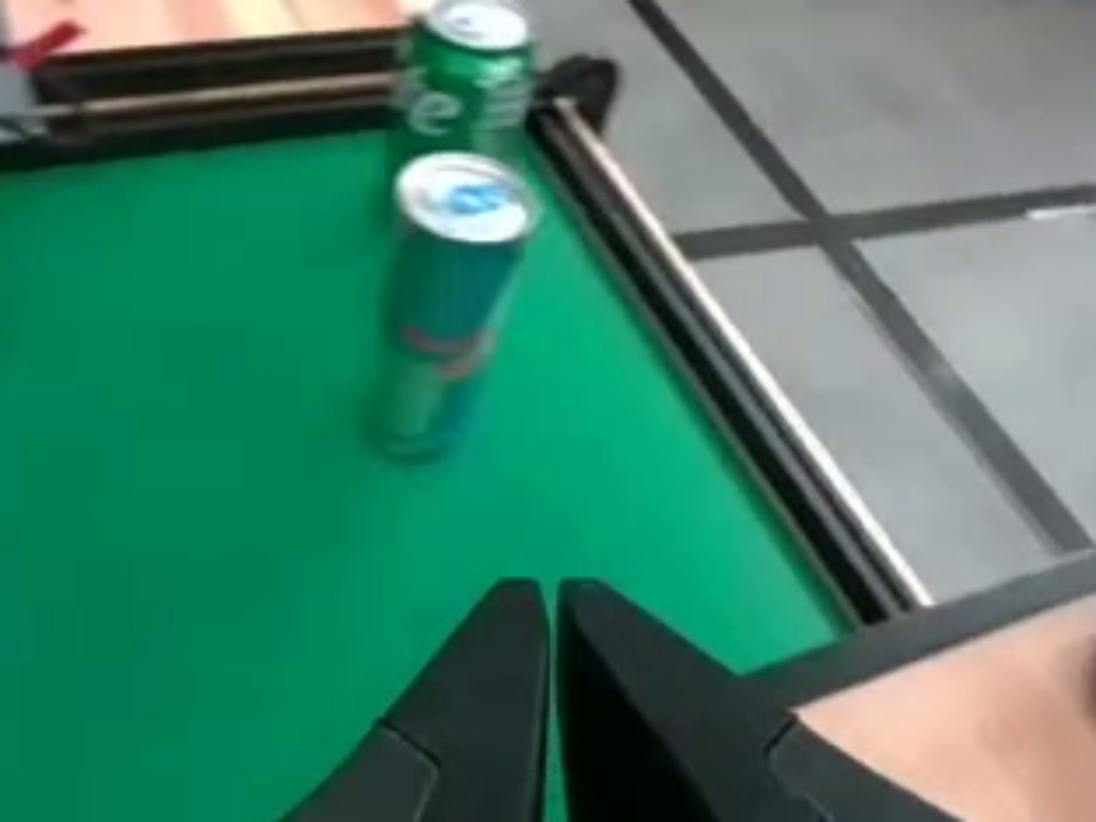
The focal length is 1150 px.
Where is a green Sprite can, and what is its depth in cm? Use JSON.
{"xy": [463, 82], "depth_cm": 52.8}
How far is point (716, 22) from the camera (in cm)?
243.4
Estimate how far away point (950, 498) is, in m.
1.707
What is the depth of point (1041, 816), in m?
0.299
